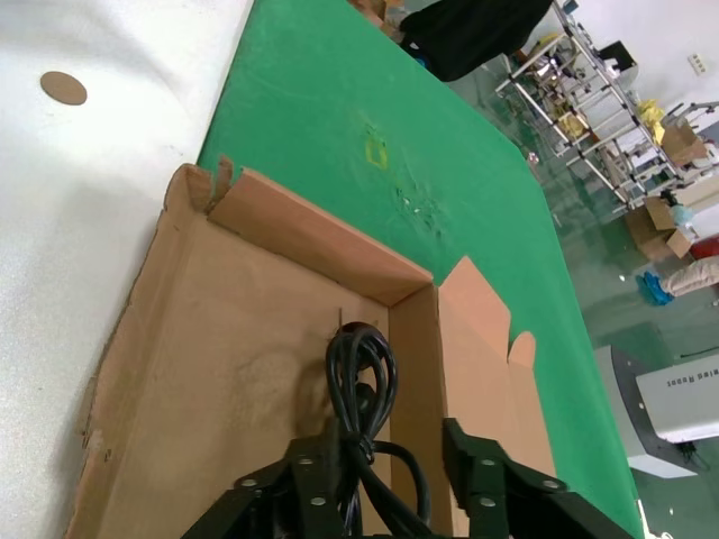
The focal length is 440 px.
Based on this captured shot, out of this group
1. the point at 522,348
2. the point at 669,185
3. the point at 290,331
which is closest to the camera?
the point at 290,331

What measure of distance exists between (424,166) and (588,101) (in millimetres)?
4580

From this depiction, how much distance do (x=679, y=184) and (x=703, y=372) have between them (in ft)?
12.183

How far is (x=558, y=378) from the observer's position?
53.4 cm

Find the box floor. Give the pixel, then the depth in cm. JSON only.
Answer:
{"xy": [215, 359], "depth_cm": 26.0}

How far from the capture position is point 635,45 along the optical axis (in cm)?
440.9

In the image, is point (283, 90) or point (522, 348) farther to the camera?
point (522, 348)

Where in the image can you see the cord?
(360, 359)

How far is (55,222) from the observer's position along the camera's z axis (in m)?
0.243

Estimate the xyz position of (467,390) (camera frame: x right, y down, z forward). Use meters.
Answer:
(0.083, 0.092, 0.344)

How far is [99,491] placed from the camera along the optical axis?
0.178 meters

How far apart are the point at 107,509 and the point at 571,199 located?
4.534 m

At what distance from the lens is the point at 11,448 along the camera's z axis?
0.618ft

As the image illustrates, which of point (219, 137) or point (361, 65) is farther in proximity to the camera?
point (361, 65)

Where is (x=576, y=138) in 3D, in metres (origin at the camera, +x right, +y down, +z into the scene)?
(2.134, -1.327, 4.339)

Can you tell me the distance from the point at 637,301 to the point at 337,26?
425.3 cm

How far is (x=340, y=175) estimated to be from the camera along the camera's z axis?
43.4 centimetres

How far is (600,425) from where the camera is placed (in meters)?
0.546

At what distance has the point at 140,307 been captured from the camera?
0.211 meters
